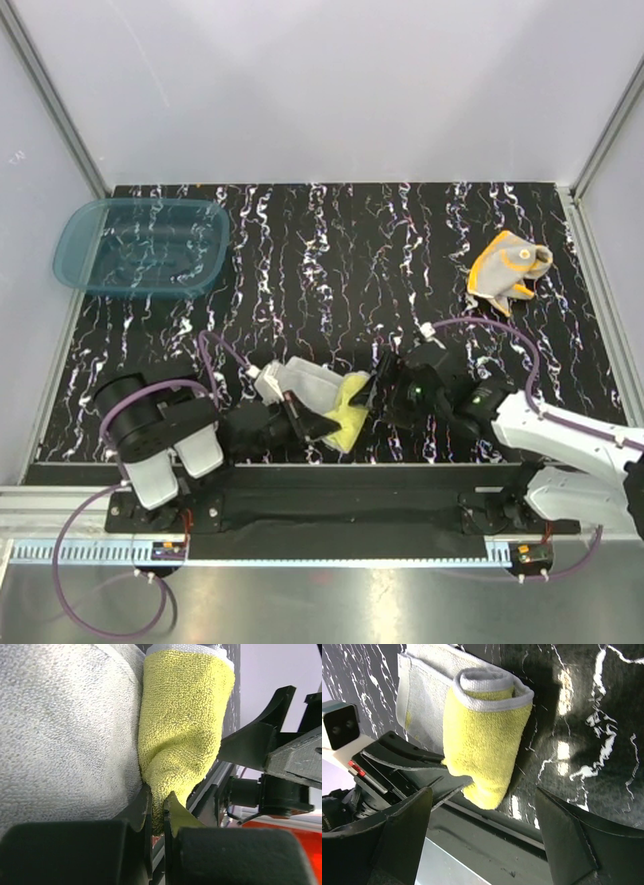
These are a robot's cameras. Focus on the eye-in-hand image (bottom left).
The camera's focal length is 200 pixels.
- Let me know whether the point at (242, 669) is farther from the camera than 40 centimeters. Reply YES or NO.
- YES
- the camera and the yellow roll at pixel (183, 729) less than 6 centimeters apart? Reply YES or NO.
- NO
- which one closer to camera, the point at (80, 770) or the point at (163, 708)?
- Should be the point at (80, 770).
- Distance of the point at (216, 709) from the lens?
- The depth is 12.9 centimeters.
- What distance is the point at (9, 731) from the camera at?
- 7.7 centimeters or so.
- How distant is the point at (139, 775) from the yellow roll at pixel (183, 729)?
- Approximately 4.8 centimeters.
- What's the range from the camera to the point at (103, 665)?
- Estimated at 11.6 centimeters.
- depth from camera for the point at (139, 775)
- The point at (139, 775) sits about 14.7 centimeters away.
